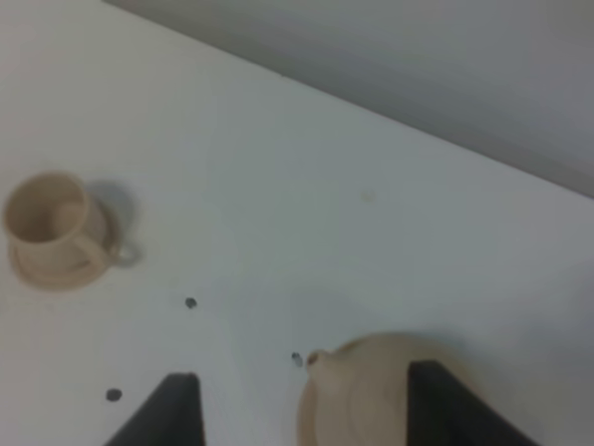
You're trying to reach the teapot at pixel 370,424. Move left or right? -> Confirmed: right.
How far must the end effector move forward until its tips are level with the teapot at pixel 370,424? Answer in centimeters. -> About 12.7 centimetres, forward only.
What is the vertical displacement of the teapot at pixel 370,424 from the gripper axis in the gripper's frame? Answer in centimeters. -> I'd say 11.0 centimetres down.
